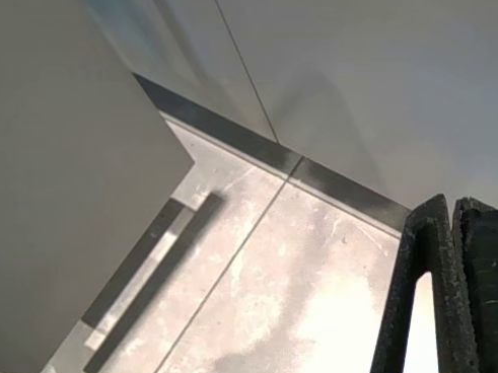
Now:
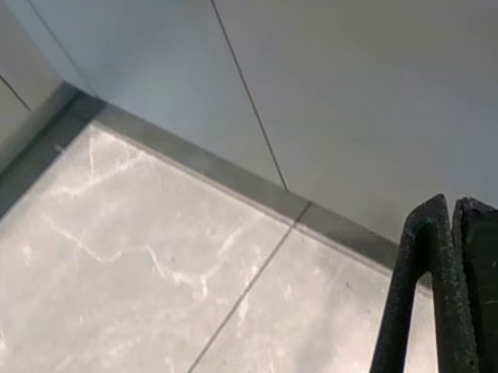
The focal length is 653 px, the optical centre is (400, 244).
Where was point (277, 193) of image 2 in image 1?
[269, 146]
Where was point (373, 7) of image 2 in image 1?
out of view
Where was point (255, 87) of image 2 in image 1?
[240, 39]
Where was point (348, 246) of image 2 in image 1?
[343, 201]
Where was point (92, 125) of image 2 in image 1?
hidden
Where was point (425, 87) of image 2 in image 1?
[424, 44]
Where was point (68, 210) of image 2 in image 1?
hidden
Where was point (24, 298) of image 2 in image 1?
hidden
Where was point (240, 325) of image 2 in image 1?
[234, 285]
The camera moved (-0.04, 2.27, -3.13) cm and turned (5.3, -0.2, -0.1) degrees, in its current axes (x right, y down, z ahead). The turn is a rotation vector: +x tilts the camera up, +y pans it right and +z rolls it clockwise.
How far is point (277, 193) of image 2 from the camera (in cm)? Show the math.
Same point in image 1: (269, 146)
Lens distortion: small
With the camera's turn undone = (269, 146) rotated by (-5.3, 0.2, 0.1) degrees = (273, 207)
Disparity in y = 207 − 193 = 14 px
Pixels from centre = 207 − 244 = -37 px
Depth = (focal length × move down − pixels from centre × move ahead) ÷ disparity = (653 × 2.27 − (-37) × (-3.13)) ÷ 14 = (1482.31 − 115.81) ÷ 14 = 1366.5 ÷ 14 = 97.6 cm
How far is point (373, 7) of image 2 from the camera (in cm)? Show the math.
Same point in image 1: out of view, so can't triangulate
Estimated depth ≈ 44.2 cm
